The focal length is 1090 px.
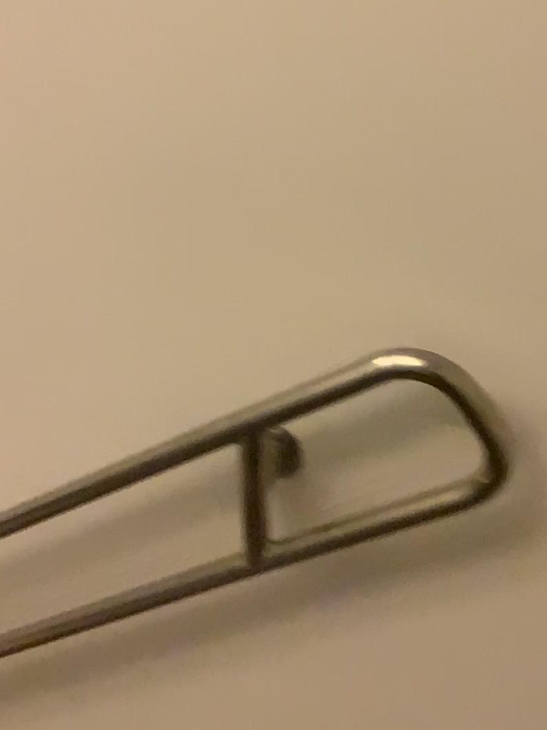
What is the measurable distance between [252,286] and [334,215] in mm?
145

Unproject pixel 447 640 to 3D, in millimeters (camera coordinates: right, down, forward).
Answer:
(222, 349, 1416)

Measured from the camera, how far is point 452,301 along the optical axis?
45.3 inches

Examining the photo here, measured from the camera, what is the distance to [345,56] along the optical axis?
3.43ft

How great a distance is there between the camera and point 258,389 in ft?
4.32

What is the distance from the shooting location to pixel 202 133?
1.16 metres

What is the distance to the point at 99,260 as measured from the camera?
130cm

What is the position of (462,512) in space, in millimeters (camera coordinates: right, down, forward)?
(223, 172, 1295)

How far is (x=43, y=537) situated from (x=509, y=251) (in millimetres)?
858

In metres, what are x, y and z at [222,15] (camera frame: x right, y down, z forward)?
(-0.05, -0.35, 1.07)

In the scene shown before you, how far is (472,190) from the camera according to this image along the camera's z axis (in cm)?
107

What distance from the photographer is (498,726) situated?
1.47 m

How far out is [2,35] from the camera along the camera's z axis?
3.89 feet

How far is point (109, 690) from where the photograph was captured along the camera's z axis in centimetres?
176

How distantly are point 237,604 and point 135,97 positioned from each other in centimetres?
73
